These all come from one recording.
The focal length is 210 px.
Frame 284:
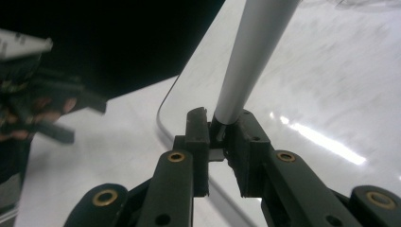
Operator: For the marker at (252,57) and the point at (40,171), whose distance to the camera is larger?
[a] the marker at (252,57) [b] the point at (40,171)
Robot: b
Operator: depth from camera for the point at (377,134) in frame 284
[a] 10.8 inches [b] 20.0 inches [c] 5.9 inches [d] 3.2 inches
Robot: c
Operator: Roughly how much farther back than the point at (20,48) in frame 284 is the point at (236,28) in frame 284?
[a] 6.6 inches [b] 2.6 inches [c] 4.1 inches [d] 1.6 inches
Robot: b
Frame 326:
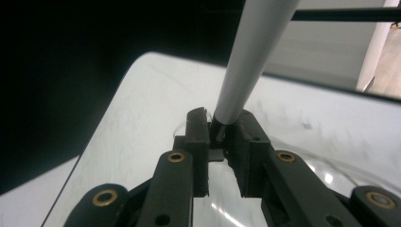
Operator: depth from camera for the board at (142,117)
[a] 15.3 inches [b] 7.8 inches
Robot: b
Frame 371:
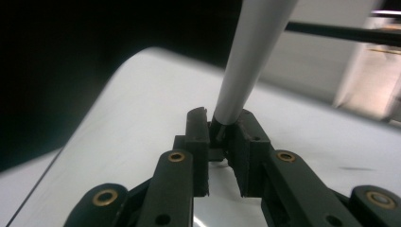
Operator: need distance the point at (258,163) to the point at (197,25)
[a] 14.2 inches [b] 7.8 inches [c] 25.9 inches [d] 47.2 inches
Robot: d
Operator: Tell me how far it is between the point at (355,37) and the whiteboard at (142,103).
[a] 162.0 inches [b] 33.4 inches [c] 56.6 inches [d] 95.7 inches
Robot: b
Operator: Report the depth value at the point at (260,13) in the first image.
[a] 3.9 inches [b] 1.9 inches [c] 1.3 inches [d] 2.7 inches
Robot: b
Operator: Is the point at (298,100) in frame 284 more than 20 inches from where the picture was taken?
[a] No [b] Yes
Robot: a
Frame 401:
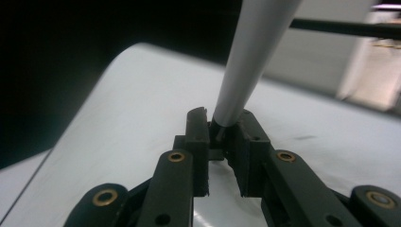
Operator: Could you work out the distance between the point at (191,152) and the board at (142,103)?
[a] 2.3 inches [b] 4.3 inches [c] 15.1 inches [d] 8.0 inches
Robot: b
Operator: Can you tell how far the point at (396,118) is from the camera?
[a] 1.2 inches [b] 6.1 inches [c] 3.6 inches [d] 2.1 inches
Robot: c
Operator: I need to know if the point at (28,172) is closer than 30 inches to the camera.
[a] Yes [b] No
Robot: a
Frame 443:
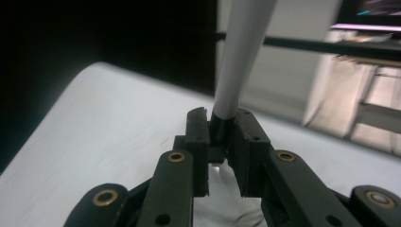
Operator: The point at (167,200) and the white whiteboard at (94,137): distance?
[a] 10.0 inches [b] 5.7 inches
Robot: b
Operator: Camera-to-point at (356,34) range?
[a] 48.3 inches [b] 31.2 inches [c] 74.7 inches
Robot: a
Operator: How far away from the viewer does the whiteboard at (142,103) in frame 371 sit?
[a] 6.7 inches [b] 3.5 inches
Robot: a
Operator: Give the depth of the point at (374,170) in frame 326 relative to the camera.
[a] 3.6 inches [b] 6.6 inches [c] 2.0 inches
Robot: a
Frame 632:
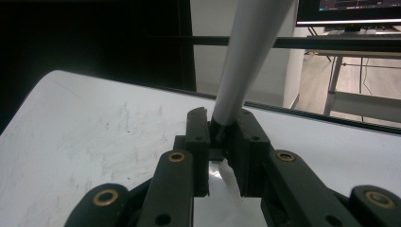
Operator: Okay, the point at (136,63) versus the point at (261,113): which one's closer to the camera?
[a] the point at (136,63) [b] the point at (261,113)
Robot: b
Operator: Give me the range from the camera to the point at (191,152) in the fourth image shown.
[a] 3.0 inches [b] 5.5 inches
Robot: a
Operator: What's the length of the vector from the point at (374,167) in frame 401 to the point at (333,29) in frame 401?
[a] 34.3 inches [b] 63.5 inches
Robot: a
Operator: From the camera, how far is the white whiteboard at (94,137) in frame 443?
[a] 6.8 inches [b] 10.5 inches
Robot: a
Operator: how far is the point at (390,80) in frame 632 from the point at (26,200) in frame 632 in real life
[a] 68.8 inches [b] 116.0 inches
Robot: b
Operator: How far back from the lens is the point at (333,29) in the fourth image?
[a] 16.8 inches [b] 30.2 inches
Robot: b
